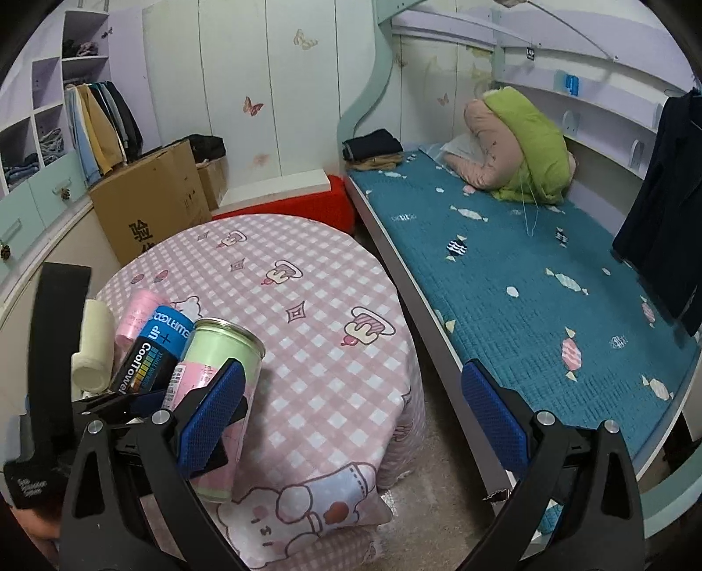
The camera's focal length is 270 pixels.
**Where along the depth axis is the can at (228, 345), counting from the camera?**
About 18.0 cm.

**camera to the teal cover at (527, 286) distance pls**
About 68.3 cm.

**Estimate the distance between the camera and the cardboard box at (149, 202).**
About 82.4 cm.

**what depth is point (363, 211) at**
About 125.5 cm.

